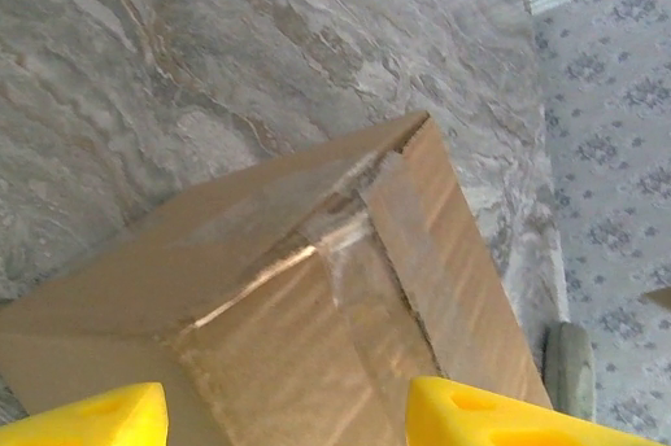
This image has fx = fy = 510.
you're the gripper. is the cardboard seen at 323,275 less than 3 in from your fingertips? yes
